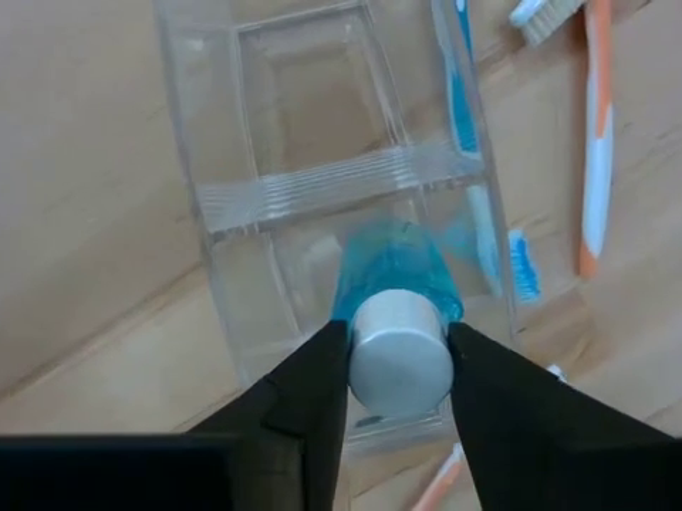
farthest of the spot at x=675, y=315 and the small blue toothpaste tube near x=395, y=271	the spot at x=675, y=315
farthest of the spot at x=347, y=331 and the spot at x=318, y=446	the spot at x=347, y=331
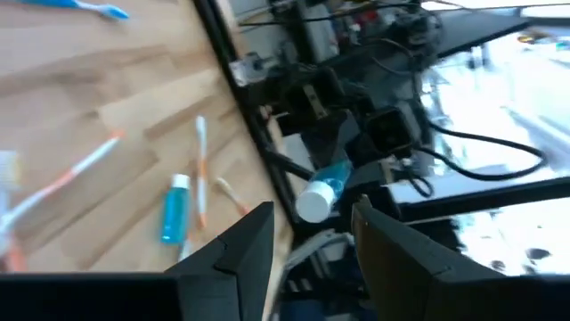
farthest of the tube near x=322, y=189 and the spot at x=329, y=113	the spot at x=329, y=113
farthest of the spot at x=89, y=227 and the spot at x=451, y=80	the spot at x=451, y=80
